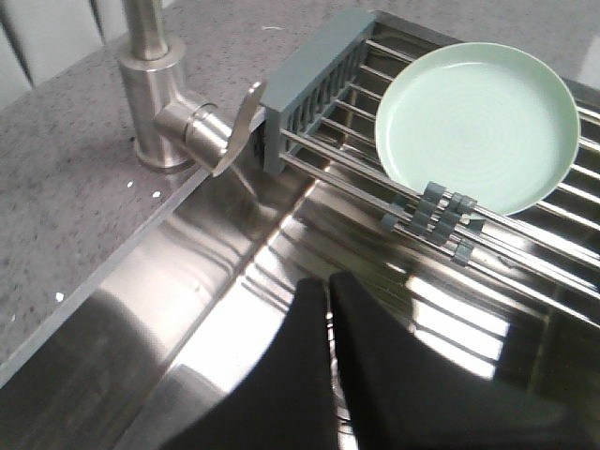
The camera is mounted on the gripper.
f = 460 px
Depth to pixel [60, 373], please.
11.7in
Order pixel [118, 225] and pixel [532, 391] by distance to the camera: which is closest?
Pixel [118, 225]
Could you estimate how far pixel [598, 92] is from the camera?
19.7in
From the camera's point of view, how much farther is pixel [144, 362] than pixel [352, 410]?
12.6in
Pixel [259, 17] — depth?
19.5in
